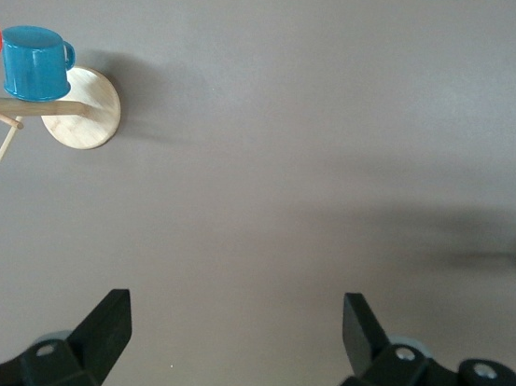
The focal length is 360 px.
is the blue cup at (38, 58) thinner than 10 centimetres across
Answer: Yep
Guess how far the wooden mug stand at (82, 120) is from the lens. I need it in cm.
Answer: Maybe 57.7 centimetres.
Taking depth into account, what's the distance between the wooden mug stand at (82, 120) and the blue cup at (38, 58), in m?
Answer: Looks like 0.164 metres.
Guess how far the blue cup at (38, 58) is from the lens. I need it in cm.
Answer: The camera is 42.3 centimetres from the blue cup at (38, 58).
